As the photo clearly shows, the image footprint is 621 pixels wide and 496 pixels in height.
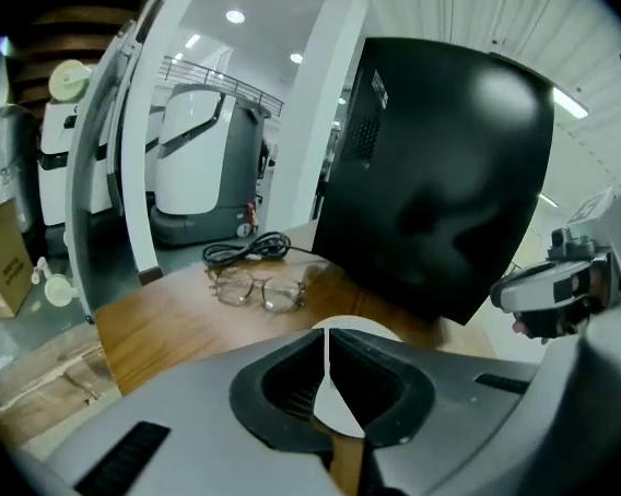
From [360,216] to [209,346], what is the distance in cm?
43.8

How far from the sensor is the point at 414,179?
0.309 metres

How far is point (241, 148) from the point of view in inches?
52.48

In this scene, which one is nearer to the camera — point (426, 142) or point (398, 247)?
point (426, 142)

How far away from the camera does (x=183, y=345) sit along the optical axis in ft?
0.806

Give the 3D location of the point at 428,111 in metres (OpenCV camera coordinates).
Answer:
(0.244, -0.298, 0.246)

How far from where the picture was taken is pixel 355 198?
399 mm

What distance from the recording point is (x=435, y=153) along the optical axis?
26.6 cm

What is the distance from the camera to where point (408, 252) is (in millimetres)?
361

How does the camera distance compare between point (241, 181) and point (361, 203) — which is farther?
point (241, 181)

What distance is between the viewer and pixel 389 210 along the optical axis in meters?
0.360

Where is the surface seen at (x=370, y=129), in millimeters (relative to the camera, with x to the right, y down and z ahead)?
(135, -283, 329)

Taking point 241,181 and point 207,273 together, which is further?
point 241,181

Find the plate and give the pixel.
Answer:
[361, 323]

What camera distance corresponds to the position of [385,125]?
30.6cm

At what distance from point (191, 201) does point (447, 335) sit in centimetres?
187.2

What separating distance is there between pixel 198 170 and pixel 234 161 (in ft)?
1.073

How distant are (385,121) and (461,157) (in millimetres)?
186
